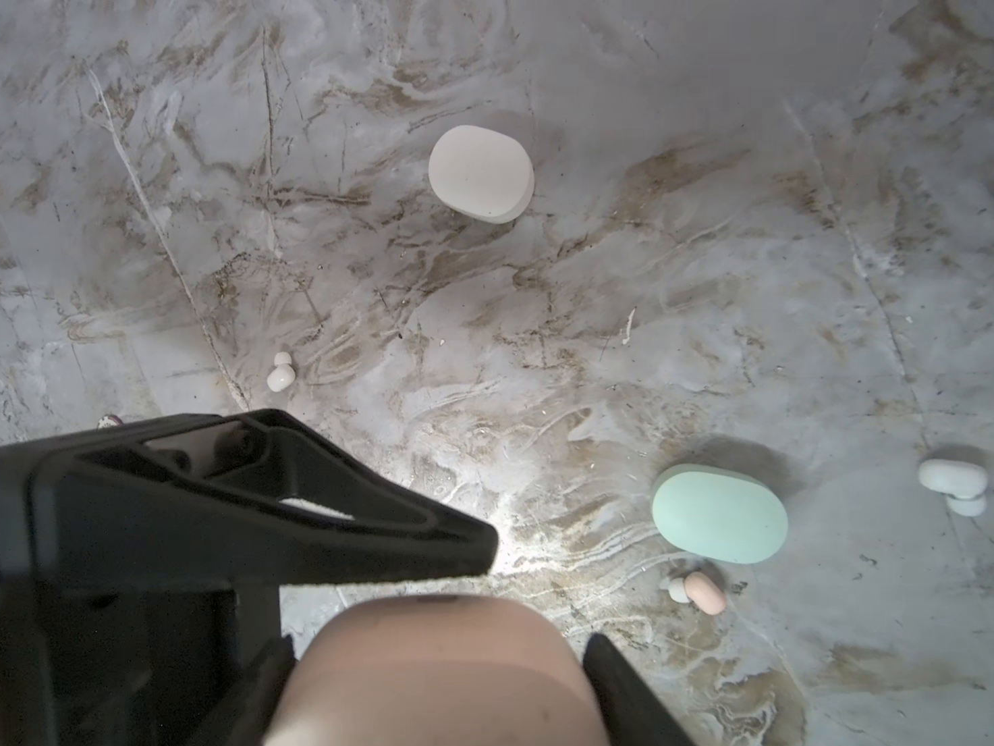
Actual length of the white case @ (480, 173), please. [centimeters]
~6.2 centimeters
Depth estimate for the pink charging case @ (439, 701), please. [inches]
~2.9 inches
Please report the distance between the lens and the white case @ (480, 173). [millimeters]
~248 millimeters
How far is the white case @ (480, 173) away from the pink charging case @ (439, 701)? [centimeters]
~24.0 centimeters
